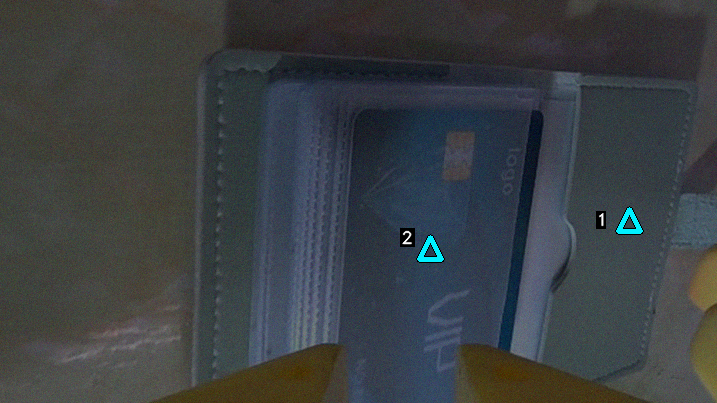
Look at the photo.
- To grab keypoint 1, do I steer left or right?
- right
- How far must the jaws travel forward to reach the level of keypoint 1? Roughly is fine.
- around 8 cm
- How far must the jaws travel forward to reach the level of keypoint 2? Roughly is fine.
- around 3 cm
